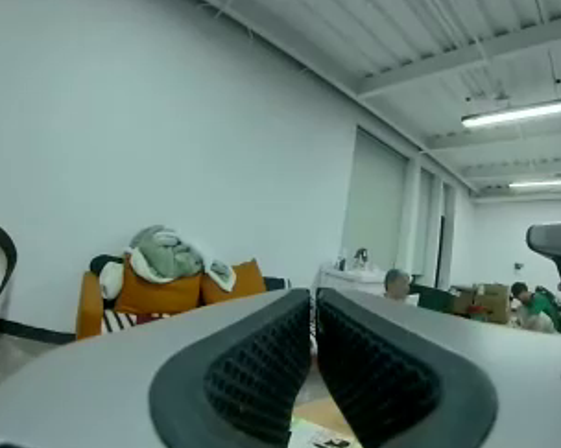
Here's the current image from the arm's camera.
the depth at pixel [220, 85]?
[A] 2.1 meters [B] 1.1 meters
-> A
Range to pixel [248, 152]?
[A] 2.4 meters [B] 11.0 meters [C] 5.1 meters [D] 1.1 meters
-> A
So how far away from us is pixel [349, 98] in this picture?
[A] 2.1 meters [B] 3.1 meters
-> B
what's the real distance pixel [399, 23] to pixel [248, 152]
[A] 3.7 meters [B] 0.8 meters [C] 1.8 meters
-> C
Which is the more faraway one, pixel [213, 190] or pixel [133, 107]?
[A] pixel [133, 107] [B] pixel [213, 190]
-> B
